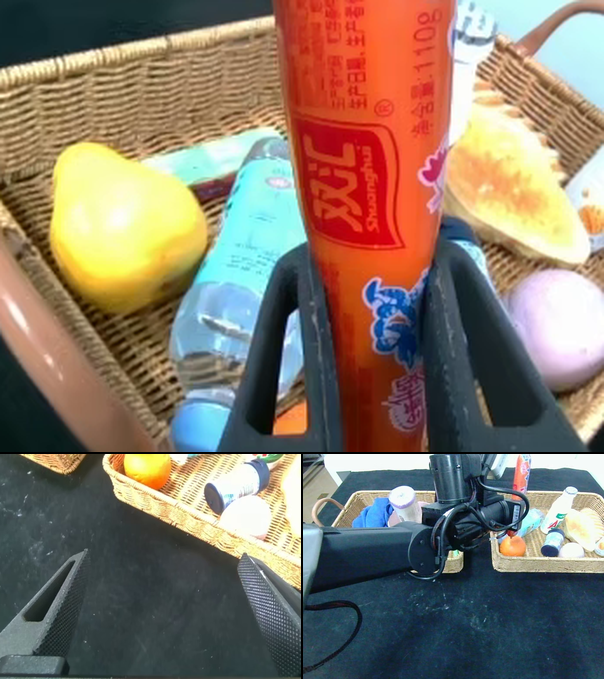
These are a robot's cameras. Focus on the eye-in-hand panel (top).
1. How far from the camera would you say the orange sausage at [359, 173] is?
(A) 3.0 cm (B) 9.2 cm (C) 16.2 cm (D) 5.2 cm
(B)
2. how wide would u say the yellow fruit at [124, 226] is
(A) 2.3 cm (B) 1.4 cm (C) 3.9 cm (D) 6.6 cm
(D)
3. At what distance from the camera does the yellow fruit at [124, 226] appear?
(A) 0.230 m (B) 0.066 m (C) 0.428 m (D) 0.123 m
(A)
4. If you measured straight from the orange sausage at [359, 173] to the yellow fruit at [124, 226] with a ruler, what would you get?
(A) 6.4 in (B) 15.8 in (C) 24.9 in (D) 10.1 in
(A)
